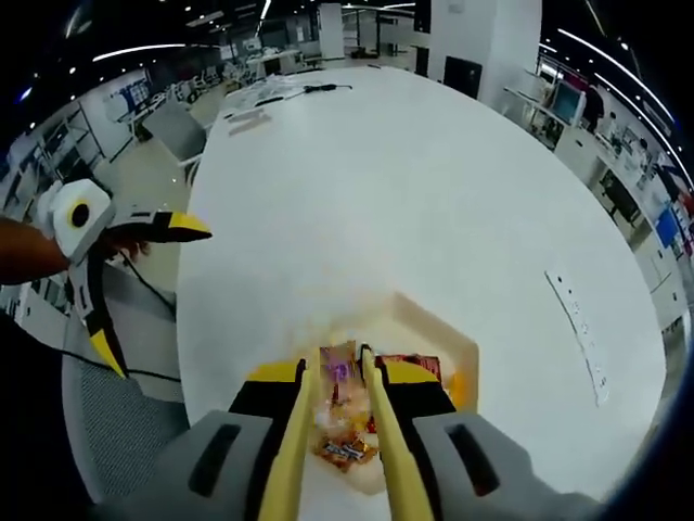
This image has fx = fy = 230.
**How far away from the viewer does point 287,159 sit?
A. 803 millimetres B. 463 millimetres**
B. 463 millimetres

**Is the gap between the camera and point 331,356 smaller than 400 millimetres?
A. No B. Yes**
B. Yes

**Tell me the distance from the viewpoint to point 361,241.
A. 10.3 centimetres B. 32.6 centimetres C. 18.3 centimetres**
B. 32.6 centimetres

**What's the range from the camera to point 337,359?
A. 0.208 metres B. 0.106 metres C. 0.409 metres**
A. 0.208 metres

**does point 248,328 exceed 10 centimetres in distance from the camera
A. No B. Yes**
B. Yes

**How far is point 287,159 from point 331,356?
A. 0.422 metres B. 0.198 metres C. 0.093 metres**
A. 0.422 metres

